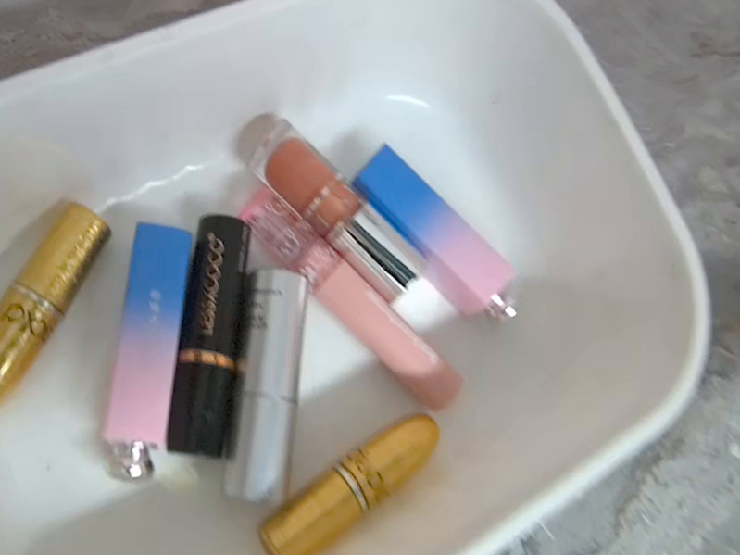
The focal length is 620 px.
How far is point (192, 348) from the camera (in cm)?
21.6
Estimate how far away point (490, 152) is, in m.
0.26
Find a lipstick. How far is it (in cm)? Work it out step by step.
Location: (370, 318)
Opposite edges: (250, 201), (453, 399)
Span in the image = √((453 − 250)² + (399 − 201)²) = 284 px
True span ≈ 10.5 cm
Distance = focal length × true span ÷ span in the image = 620 × 10.5 ÷ 284 = 22.9 cm
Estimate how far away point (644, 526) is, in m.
0.26
